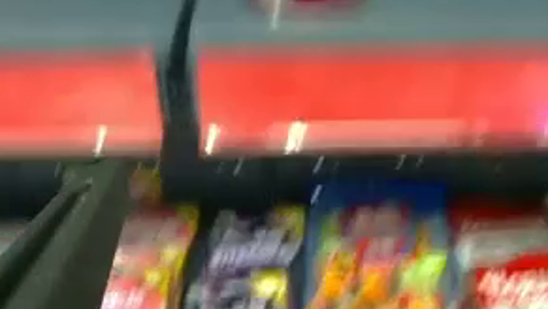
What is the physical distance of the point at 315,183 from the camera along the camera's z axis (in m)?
0.717

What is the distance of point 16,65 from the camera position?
0.282 meters

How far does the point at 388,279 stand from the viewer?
0.615m

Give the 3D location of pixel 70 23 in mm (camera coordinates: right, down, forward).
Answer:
(-92, -59, 295)

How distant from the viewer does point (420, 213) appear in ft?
2.217

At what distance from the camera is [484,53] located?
0.859 ft

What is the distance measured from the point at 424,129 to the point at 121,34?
141 millimetres

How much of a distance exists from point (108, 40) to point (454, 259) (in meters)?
0.486

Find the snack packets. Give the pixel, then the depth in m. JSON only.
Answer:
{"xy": [371, 285], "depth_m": 0.612}

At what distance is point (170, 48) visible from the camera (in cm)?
27.9

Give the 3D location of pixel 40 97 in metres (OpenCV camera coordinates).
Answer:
(-0.103, -0.025, 0.286)

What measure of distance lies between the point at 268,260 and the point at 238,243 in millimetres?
44

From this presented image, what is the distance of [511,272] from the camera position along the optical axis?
599 millimetres

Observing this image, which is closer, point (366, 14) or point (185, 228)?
point (366, 14)

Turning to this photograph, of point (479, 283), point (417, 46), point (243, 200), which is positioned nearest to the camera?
point (417, 46)

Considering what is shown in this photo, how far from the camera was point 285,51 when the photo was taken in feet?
0.879

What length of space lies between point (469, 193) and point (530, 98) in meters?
0.487

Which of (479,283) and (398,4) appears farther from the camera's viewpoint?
(479,283)
